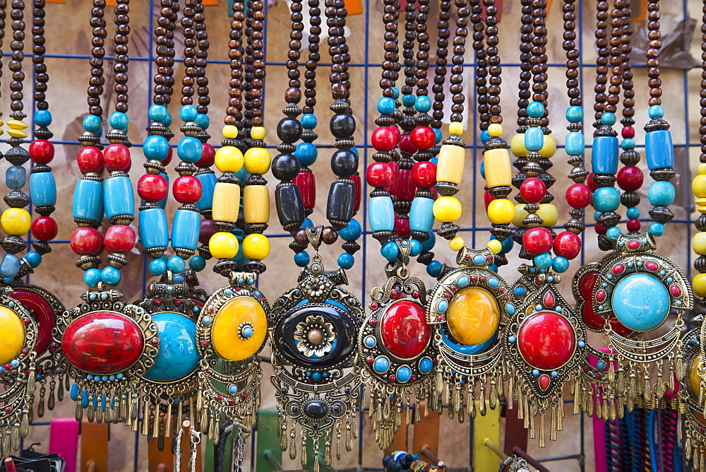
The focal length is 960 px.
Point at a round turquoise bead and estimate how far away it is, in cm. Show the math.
Location: (174, 347)
Endpoints: (171, 381), (177, 313)
Size in the image = √((177 − 171)² + (381 − 313)²) = 68 px
Actual size ≈ 3.5 cm
Distance from the camera = focal length × actual size ÷ size in the image = 960 × 3.5 ÷ 68 = 49.4 cm
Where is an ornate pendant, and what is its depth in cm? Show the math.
Location: (396, 351)
Endpoints: (386, 449), (403, 241)
Size in the image = √((403 − 386)² + (449 − 241)²) = 209 px
Actual size ≈ 10.9 cm
Distance from the camera = focal length × actual size ÷ size in the image = 960 × 10.9 ÷ 209 = 50.1 cm
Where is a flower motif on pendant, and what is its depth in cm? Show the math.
Location: (314, 336)
Endpoints: (310, 316), (319, 357)
Size in the image = √((319 − 310)² + (357 − 316)²) = 42 px
Actual size ≈ 2.2 cm
Distance from the camera = focal length × actual size ÷ size in the image = 960 × 2.2 ÷ 42 = 50.3 cm
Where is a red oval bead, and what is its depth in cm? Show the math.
Location: (102, 343)
Endpoints: (61, 343), (144, 341)
Size in the image = √((144 − 61)² + (343 − 341)²) = 83 px
Actual size ≈ 4.1 cm
Distance from the camera = focal length × actual size ÷ size in the image = 960 × 4.1 ÷ 83 = 47.4 cm
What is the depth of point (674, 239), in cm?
62.4
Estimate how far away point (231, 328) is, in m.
0.485
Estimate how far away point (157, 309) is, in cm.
50.1
